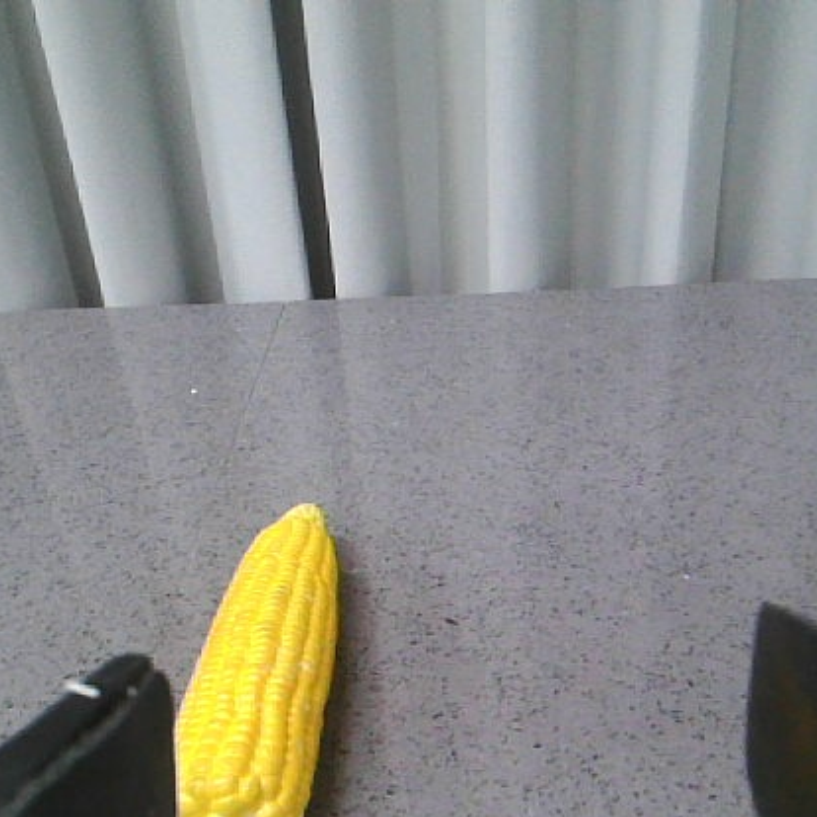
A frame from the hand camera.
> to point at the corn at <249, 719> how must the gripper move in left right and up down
Left 0.065 metres, then down 0.113 metres
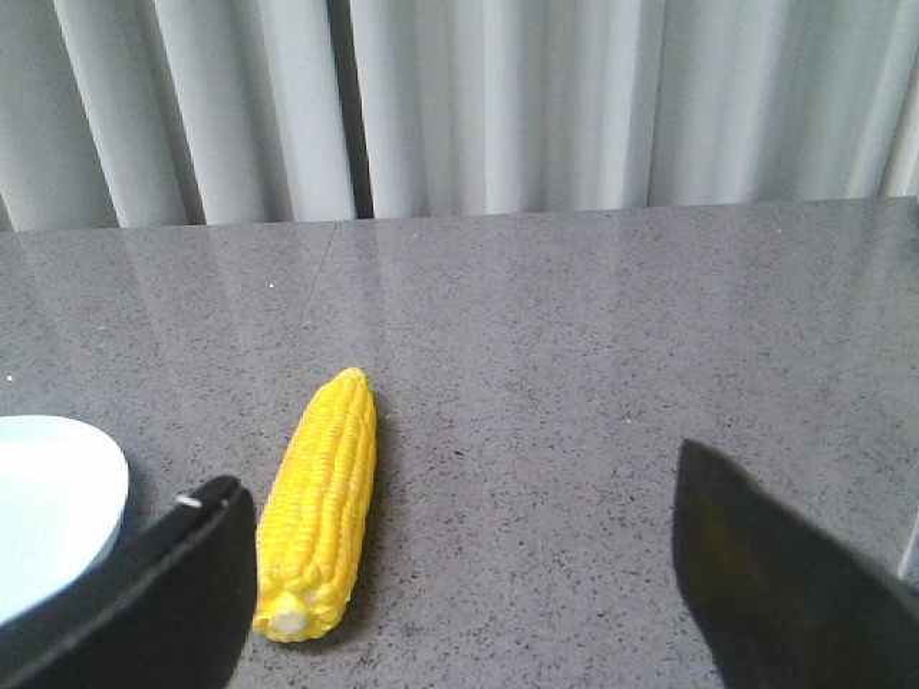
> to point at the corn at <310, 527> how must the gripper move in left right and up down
Left 0.065 metres, then down 0.114 metres
